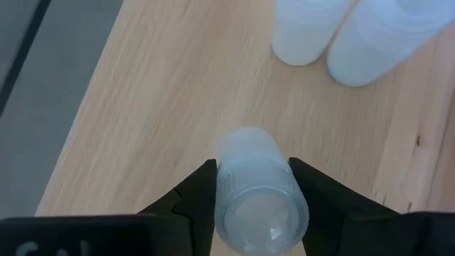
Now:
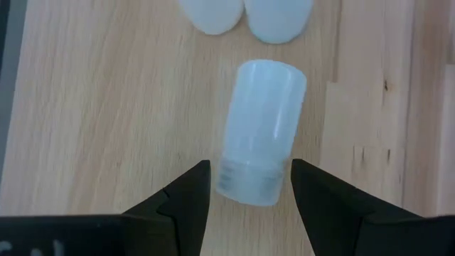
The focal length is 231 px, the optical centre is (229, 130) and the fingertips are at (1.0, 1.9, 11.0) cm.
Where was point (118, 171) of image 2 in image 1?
[174, 169]
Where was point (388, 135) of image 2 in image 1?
[411, 189]
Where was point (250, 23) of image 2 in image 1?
[329, 62]
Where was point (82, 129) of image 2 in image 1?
[148, 123]
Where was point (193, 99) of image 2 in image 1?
[261, 117]
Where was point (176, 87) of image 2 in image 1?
[247, 102]
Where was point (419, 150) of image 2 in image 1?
[440, 210]
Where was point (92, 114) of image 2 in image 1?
[160, 111]
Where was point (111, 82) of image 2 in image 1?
[185, 86]
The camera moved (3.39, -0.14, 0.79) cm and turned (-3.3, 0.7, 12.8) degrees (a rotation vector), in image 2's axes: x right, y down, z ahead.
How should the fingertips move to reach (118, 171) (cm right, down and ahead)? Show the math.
Same point in image 1: (174, 169)
Lens distortion: small
Without the rotation = (174, 169) rotated by (3.3, -0.7, -12.8) degrees = (180, 167)
Disparity in x = 180 - 118 = 62 px
Pixels from centre = 180 - 229 = -49 px
Depth = (focal length * move right - pixels from centre * move ahead) / disparity = (231 * 3.39 - (-49) * 0.79) / 62 = (783.09 - (-38.71)) / 62 = 821.8 / 62 = 13.3 cm
Right of the camera = (x - centre x) * depth / focal length = (118 - 229) * 13.3 / 231 = -6.4 cm
Down from the camera = (y - centre y) * depth / focal length = (171 - 130) * 13.3 / 231 = 2.4 cm
From the fingertips = (right, down, depth) - fingertips = (-6.4, 2.4, 13.3) - (1.0, 1.9, 11.0) = (-7.4, 0.5, 2.3) cm
Is that point where the fingertips would close? no
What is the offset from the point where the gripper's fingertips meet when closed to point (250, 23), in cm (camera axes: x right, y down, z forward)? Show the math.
Same point in image 1: (329, 62)
Lens distortion: small
Without the rotation = (329, 62) rotated by (3.3, -0.7, -12.8) degrees = (309, 27)
Disparity in x = 309 - 250 = 59 px
Pixels from centre = 309 - 229 = 80 px
Depth = (focal length * move right - pixels from centre * move ahead) / disparity = (231 * 3.39 - 80 * 0.79) / 59 = (783.09 - 63.2) / 59 = 719.89 / 59 = 12.2 cm
Right of the camera = (x - centre x) * depth / focal length = (250 - 229) * 12.2 / 231 = 1.1 cm
Down from the camera = (y - centre y) * depth / focal length = (23 - 130) * 12.2 / 231 = -5.7 cm
From the fingertips = (right, down, depth) - fingertips = (1.1, -5.7, 12.2) - (1.0, 1.9, 11.0) = (0.1, -7.6, 1.2) cm
Is that point where the fingertips would close? no
